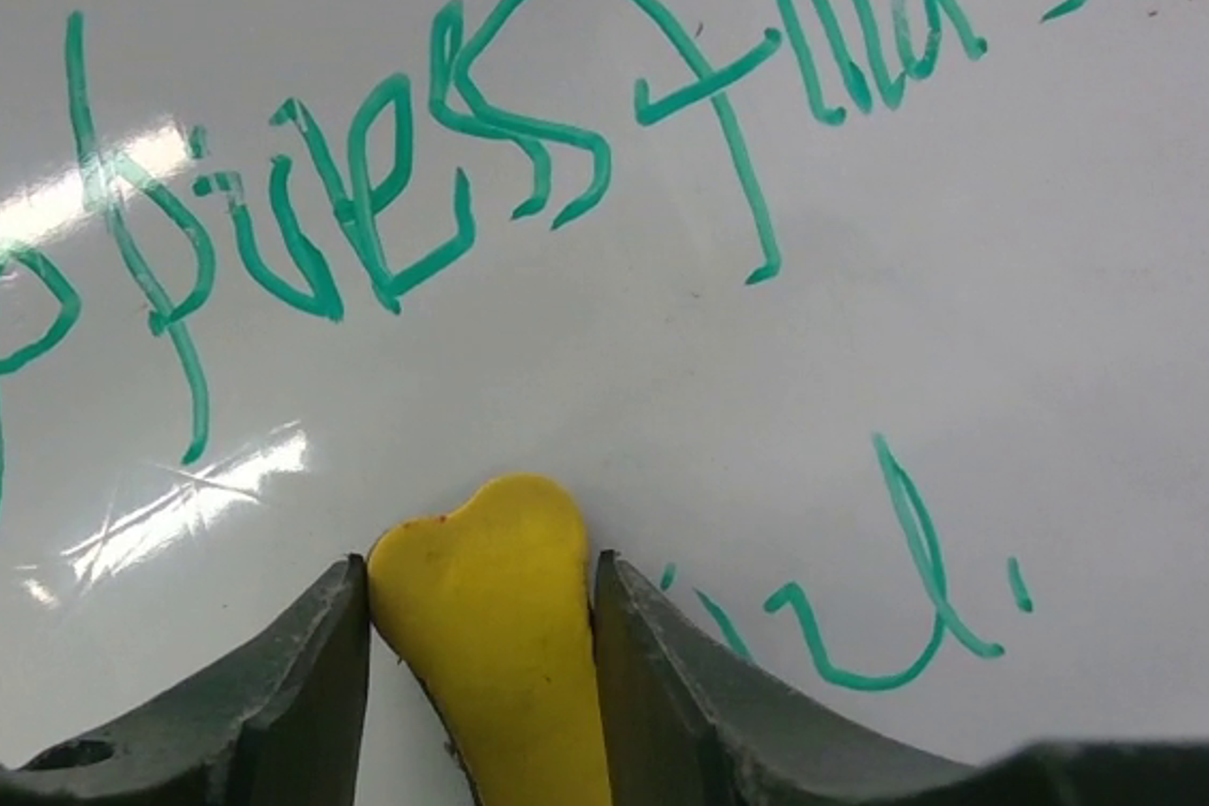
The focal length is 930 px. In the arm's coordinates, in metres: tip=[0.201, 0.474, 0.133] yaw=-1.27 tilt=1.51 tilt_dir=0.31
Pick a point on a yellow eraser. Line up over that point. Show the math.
Yellow eraser: at (475, 569)
Going straight down, the gripper lands at: (483, 579)
Gap right in the picture ≈ 0.000 m
Gap up in the picture ≈ -0.001 m
Picture right, in the arm's axes = (cos(yaw), sin(yaw)) = (cos(-1.27), sin(-1.27)) = (0.296, -0.955)
Picture up, in the arm's axes = (-sin(yaw), cos(yaw)) = (0.955, 0.296)
Move = gap right · picture right + gap up · picture up = 0.000 · (0.296, -0.955) + (-0.001) · (0.955, 0.296) = (-0.001, 0.000) m
Target = tip + move = (0.201, 0.474) + (-0.001, 0.000) = (0.200, 0.474) m
Distance to move = √((-0.001)² + 0.000²) = 0.001 m
Lined up before the move (within 0.02 m)? 0.001 < 0.02, so yes
